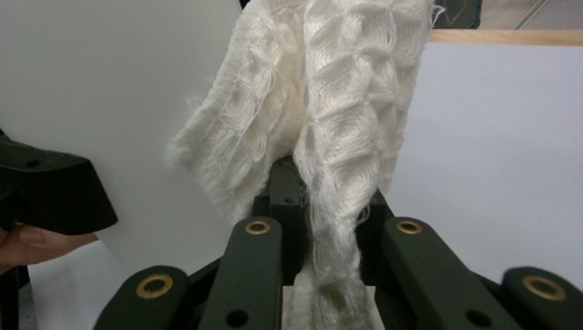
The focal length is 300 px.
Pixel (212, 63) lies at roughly 10.7 cm from the camera.
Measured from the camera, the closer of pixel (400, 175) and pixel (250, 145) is pixel (250, 145).
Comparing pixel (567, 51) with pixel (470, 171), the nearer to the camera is pixel (470, 171).
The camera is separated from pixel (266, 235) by 6.9 cm.
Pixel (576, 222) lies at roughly 17.1 cm from the camera.
